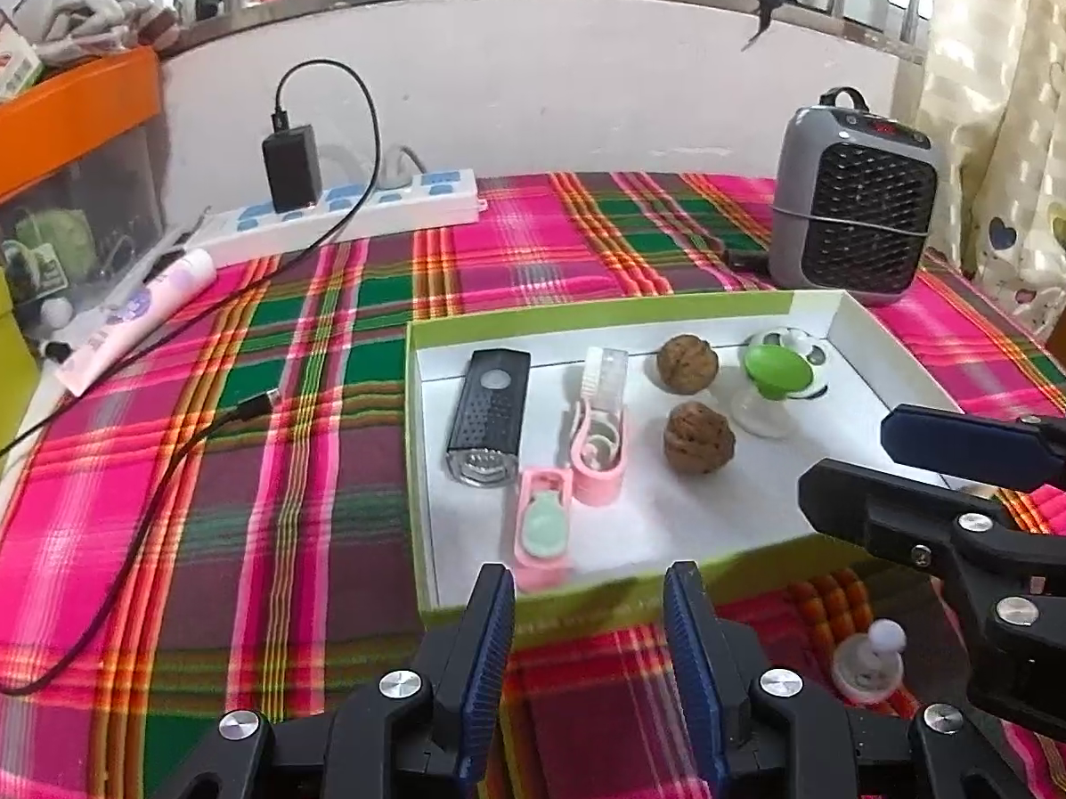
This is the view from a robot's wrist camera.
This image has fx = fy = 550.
the black light at (488, 418) grip opening (inches) = 1.1
lens-to-green-rimmed white tray at (874, 333) distance (inches) = 10.5
the tube at (134, 320) to the green-rimmed white tray at (874, 333) dist (inches) = 18.3
